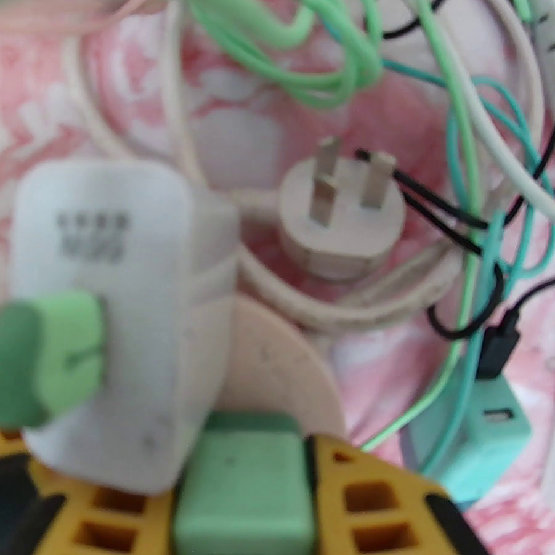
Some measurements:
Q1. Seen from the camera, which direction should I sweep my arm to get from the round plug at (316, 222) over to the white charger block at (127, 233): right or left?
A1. Left.

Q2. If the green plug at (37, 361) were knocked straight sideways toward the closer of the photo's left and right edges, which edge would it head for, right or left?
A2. Left.

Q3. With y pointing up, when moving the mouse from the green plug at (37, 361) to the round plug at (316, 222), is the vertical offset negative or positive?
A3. Positive.

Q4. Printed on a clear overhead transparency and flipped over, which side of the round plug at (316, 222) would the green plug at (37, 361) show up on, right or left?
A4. Right.

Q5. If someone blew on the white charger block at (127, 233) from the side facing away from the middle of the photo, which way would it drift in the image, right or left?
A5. Right.

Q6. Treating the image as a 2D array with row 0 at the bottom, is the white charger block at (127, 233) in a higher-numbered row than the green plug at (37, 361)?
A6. Yes.

